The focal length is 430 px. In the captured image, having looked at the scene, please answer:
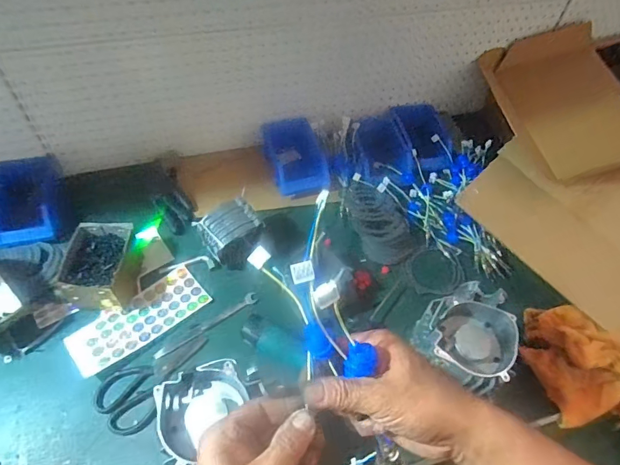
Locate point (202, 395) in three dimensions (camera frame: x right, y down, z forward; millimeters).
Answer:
(-141, 214, 561)

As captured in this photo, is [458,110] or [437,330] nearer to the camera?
[437,330]

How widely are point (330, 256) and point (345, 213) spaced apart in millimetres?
140

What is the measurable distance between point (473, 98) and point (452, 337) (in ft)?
2.293

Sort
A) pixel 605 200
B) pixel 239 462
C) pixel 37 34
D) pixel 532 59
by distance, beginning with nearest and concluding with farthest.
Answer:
pixel 239 462 → pixel 37 34 → pixel 605 200 → pixel 532 59

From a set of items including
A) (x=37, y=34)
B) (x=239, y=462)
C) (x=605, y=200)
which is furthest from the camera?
(x=605, y=200)

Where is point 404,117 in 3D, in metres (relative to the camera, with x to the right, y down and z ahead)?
(0.235, -0.285, 1.058)

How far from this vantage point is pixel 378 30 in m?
0.902

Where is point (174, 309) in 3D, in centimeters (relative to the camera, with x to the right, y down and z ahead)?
(-25.9, 14.7, 81.2)

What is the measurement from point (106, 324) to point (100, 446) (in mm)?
204

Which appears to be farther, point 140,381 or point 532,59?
point 532,59

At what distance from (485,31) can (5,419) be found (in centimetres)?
121.2

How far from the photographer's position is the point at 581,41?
39.87 inches

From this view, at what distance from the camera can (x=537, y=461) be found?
1.002 ft

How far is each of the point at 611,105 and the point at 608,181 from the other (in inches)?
7.73

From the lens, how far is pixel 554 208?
968 mm

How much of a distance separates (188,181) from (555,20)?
0.933 meters

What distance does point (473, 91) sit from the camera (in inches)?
42.00

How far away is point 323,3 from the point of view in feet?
2.711

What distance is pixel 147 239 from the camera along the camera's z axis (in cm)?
89.7

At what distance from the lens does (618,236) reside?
93.8 centimetres

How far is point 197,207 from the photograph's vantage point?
3.086 feet
